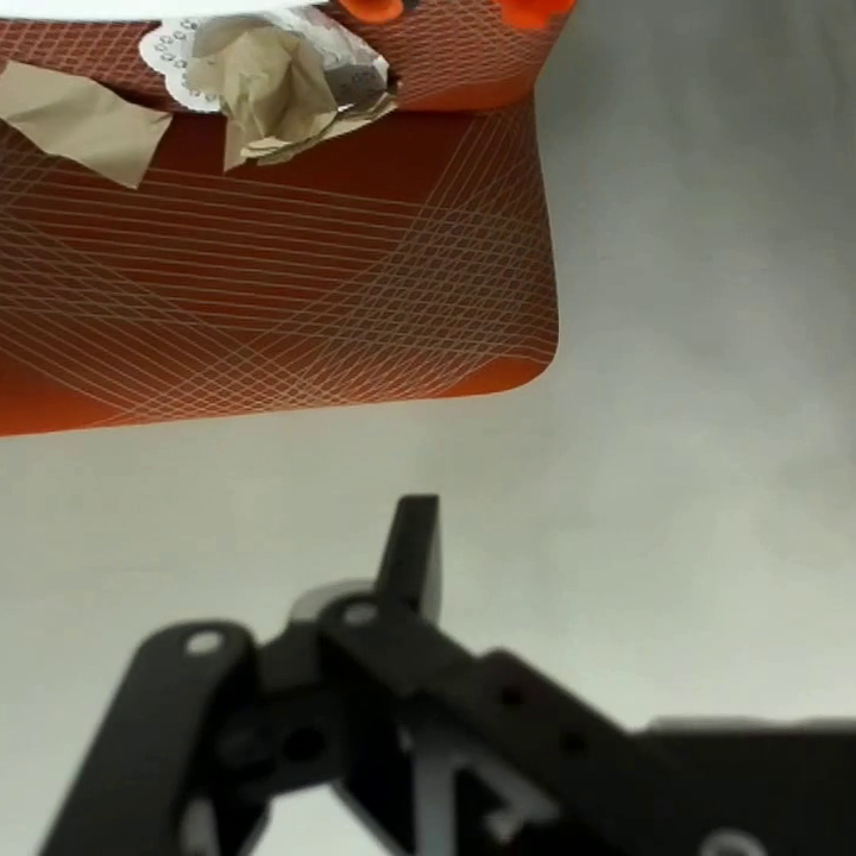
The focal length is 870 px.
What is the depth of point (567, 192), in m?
1.281
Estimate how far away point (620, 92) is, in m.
1.312
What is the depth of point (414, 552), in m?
0.134
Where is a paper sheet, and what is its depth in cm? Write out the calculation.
Location: (92, 128)
Endpoints: (59, 154), (90, 81)
Apparent span = √((90 - 59)² + (154 - 81)²) = 79 px
Actual span ≈ 9.0 cm
Depth = focal length · actual span / apparent span = 870 · 9.0 / 79 = 99.1 cm
